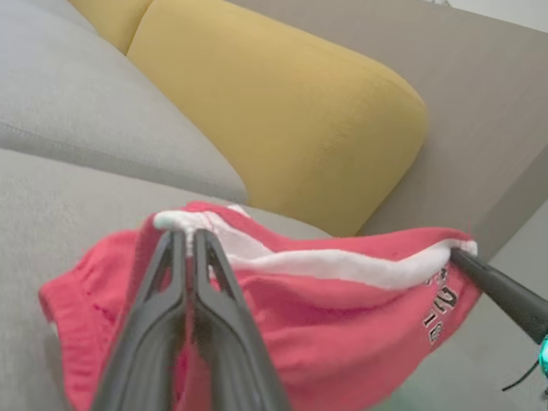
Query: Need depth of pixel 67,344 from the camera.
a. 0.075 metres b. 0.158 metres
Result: b.
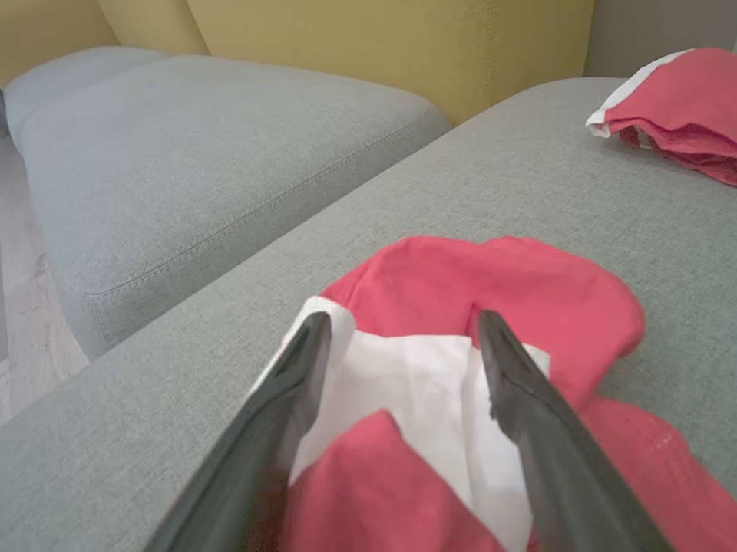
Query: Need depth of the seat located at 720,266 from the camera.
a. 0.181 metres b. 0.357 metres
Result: a.
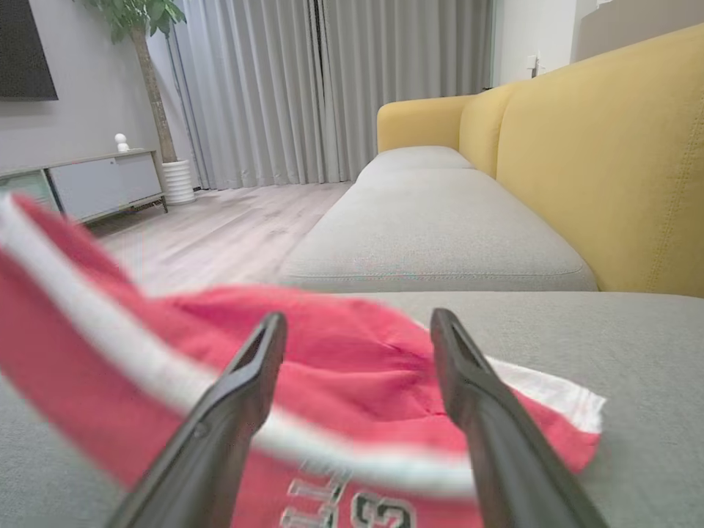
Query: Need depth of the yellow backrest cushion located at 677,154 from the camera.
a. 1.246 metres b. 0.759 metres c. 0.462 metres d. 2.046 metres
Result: c.
